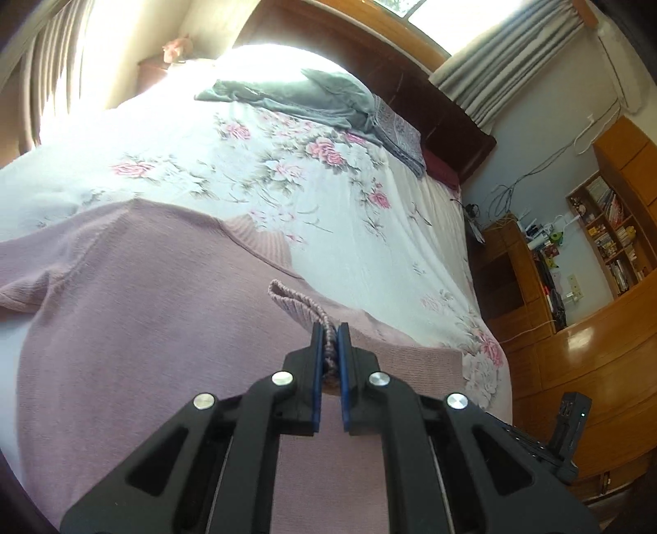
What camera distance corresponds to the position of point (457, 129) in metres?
1.323

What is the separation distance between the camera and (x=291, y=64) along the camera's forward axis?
0.808 m

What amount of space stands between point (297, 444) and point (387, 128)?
1.334m

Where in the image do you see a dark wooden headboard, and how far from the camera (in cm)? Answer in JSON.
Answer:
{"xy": [444, 111], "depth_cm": 125.0}

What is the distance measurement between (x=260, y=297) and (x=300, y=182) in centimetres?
49.6

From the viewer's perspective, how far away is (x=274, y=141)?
737 millimetres

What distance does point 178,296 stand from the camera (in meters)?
0.221

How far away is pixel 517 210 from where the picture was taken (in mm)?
1826

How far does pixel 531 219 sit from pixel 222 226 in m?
2.638

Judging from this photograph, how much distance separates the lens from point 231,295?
0.820ft

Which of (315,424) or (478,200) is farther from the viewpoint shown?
(478,200)

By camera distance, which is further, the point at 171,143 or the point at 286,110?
the point at 286,110

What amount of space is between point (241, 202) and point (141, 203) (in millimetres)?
276

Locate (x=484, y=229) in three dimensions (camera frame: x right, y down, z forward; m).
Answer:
(1.438, -0.380, 2.035)

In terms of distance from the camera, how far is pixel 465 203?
6.132 ft

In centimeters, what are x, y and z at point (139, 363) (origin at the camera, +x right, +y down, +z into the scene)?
(-17.6, 8.5, 17.0)

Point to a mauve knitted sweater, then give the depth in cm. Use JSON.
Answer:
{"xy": [136, 341], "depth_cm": 17.7}

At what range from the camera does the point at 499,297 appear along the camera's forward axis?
1897 mm

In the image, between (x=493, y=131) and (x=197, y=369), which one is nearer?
(x=197, y=369)
